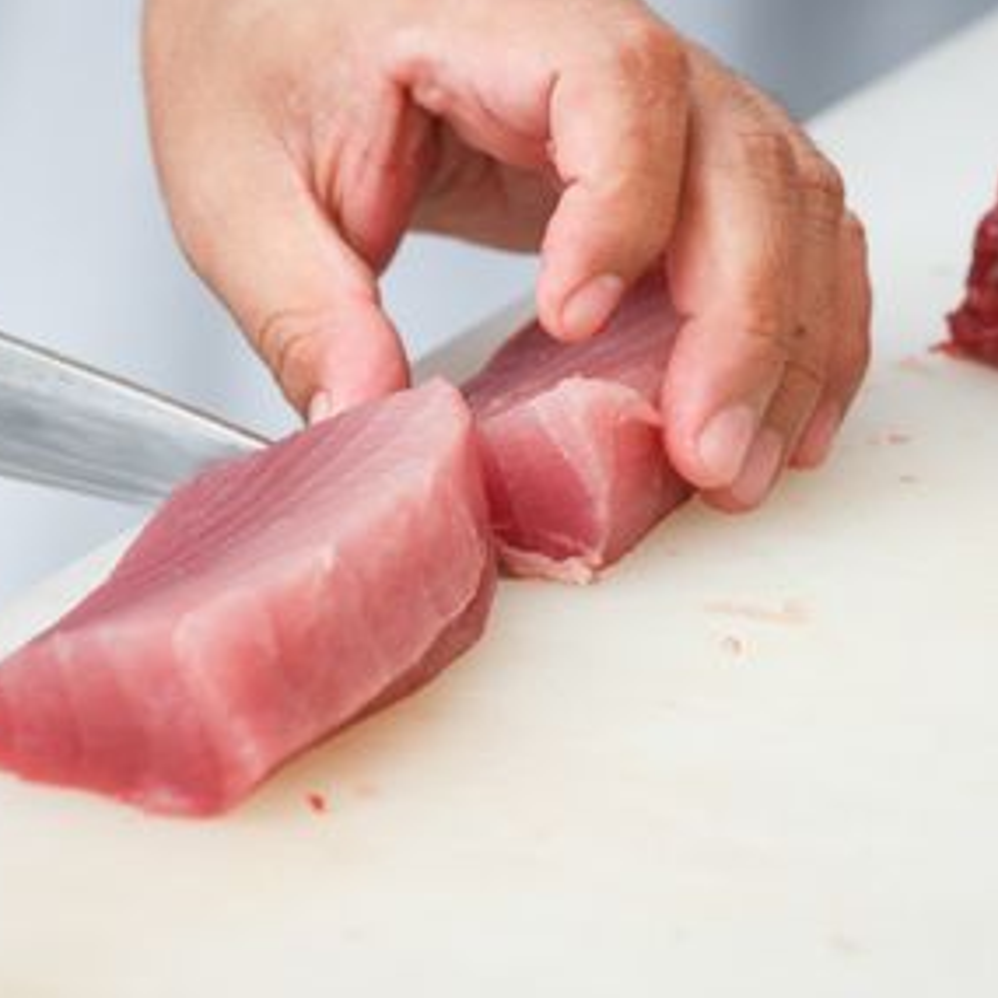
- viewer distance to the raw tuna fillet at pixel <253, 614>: 63.8 centimeters.
